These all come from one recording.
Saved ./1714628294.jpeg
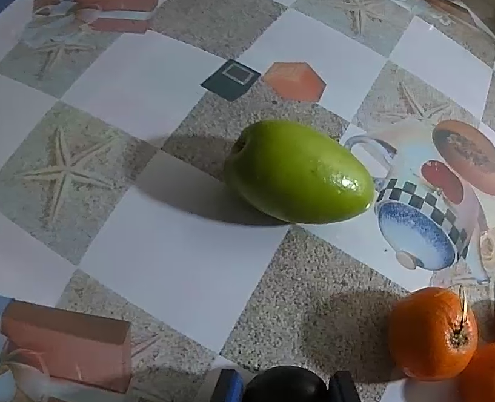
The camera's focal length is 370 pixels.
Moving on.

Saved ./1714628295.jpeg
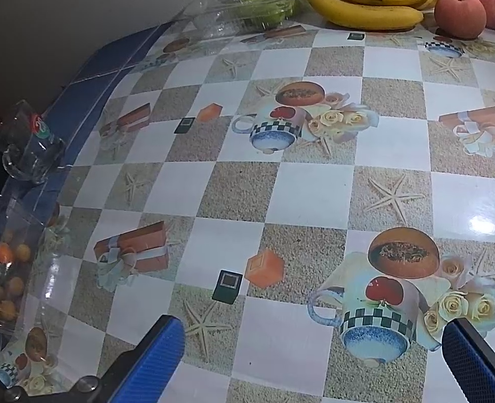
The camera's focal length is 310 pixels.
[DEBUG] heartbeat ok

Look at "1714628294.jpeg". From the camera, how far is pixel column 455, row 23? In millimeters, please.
232
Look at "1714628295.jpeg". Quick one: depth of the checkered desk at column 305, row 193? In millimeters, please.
255
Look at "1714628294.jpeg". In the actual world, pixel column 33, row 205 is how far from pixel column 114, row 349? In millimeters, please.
74
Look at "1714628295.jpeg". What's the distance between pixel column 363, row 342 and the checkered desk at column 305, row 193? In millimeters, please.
128
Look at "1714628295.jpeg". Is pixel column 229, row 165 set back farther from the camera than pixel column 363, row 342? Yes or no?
Yes.
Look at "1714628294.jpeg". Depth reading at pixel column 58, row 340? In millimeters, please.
125
